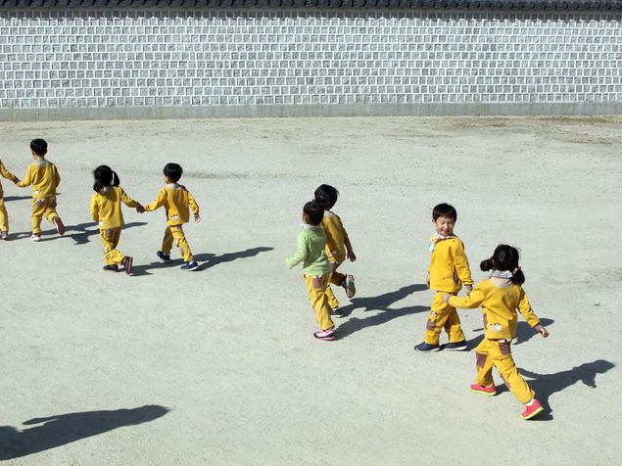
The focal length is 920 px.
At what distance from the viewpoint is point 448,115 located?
22380 mm

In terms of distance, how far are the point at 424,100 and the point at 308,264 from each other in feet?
48.5

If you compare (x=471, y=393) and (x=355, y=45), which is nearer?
(x=471, y=393)

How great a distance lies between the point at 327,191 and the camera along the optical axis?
8.48m

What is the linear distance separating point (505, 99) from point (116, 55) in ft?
30.7

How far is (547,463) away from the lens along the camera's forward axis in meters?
5.88

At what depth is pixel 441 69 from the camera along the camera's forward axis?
72.7 feet

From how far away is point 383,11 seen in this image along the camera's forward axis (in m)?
21.7

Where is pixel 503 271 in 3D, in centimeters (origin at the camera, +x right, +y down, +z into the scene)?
(135, 27, 651)

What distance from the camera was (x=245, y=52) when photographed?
21223 millimetres

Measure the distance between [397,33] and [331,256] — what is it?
14.3 meters

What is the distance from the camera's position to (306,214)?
7.99 m

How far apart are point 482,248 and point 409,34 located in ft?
39.5

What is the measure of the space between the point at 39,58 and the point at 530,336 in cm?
1519

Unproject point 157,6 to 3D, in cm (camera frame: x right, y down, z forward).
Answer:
(-344, -507, 2059)

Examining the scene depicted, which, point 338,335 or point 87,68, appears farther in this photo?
point 87,68

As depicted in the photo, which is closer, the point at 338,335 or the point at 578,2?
the point at 338,335

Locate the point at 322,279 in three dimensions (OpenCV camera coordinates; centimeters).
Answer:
(10, 41, 807)

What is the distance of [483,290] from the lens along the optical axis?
661 centimetres

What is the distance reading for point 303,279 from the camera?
966cm

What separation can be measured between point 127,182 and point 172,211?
472 cm
